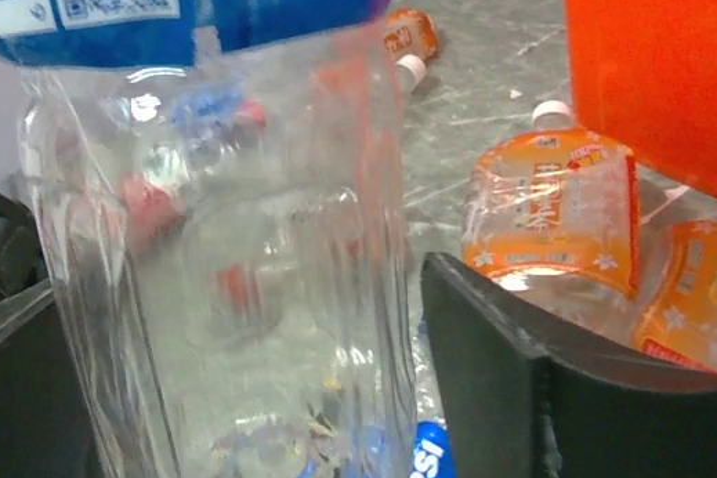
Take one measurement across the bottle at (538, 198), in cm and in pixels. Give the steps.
Actual span ≈ 12.0 cm
Endpoints: (474, 169), (637, 245)
Apparent span = sqrt((637 - 474)^2 + (245 - 169)^2) = 180 px
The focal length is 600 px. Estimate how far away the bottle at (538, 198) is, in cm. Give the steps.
Depth = focal length * actual span / apparent span = 600 * 12.0 / 180 = 40.0 cm
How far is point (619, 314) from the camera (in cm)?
32.6
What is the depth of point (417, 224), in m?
0.492
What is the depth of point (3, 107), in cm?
69.1
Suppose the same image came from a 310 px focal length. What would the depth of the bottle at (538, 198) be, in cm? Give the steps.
Depth = focal length * actual span / apparent span = 310 * 12.0 / 180 = 20.7 cm
